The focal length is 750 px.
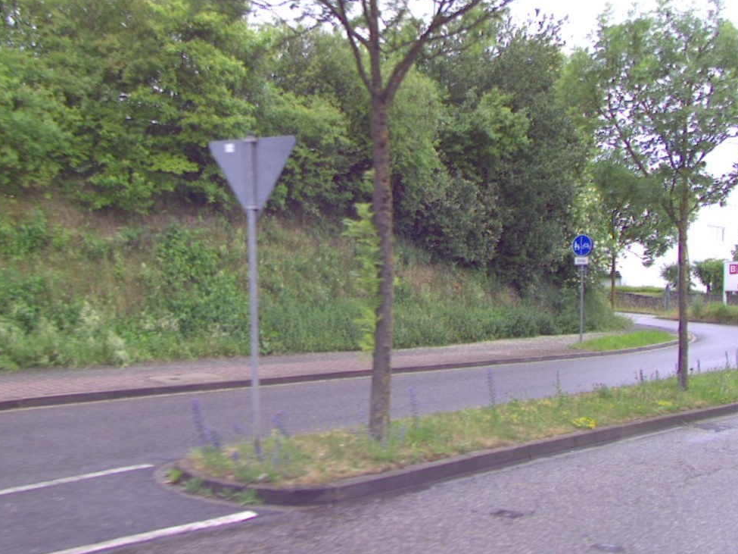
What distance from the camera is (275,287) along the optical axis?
18.4 m

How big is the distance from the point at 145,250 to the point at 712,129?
432 inches

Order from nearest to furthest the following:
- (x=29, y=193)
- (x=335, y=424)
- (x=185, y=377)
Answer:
1. (x=335, y=424)
2. (x=185, y=377)
3. (x=29, y=193)

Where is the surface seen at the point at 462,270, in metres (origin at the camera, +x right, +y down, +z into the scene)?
(3.00, -0.19, 25.48)

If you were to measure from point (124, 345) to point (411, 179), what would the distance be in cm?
1108

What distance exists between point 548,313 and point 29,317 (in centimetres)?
1835

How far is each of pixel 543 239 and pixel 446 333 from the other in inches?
293

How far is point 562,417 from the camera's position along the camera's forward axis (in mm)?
9729

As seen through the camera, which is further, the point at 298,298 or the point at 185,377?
the point at 298,298

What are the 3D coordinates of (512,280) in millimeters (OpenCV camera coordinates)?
(5105, 166, 28085)

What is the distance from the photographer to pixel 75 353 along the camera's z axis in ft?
41.9

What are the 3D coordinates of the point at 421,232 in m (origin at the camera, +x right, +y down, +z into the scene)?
(1.62, -1.37, 24.87)

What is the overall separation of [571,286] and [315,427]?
23.0 metres

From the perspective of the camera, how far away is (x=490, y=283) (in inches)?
1038

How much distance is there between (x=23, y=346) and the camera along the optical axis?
12.1 metres

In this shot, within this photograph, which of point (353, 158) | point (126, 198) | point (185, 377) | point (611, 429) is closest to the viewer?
point (611, 429)

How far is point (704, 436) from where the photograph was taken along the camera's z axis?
33.0ft

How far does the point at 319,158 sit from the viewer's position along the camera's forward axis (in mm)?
20282

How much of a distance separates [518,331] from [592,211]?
830 cm

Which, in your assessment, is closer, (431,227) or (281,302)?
(281,302)

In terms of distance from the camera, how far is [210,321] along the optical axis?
15.7 metres

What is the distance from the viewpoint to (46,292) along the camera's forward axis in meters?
13.9

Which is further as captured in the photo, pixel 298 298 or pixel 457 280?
pixel 457 280
